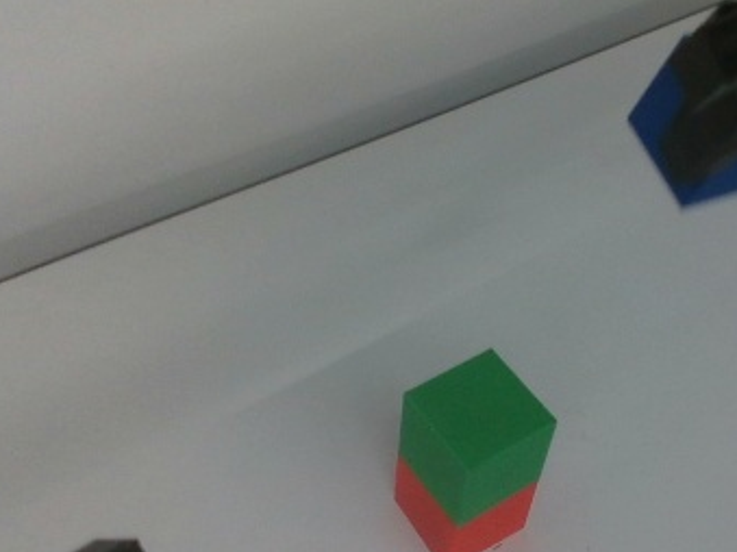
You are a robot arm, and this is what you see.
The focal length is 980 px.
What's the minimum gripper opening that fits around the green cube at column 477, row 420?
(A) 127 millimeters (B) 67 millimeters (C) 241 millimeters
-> (B) 67 millimeters
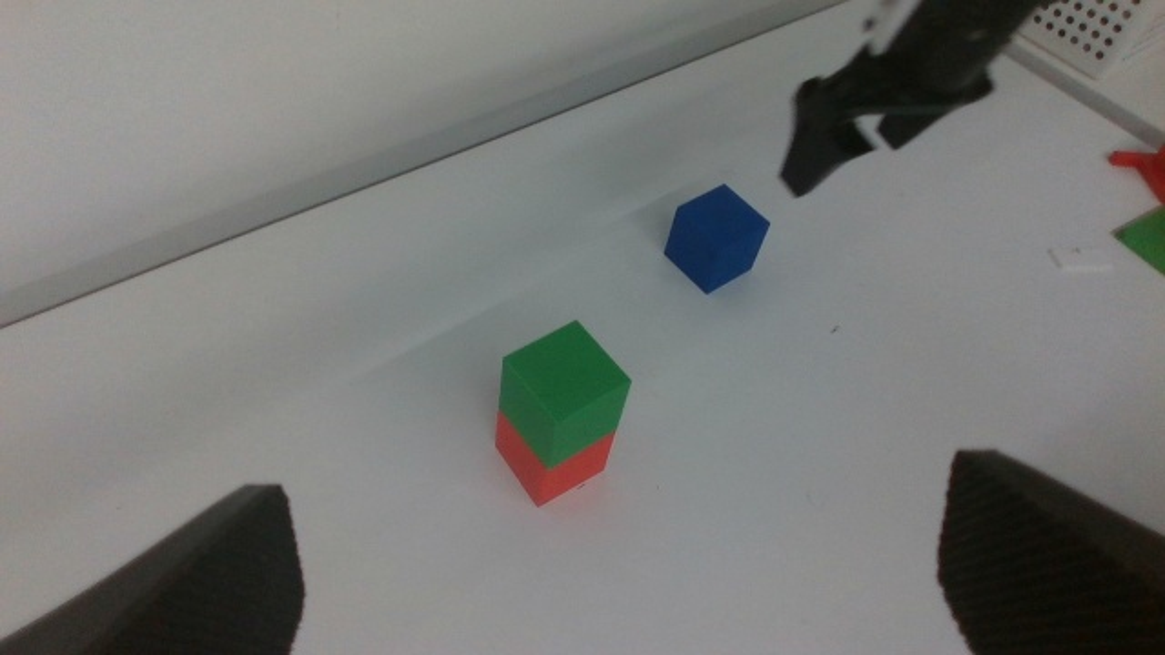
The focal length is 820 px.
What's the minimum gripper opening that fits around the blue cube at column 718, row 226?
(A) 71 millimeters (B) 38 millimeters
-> (A) 71 millimeters
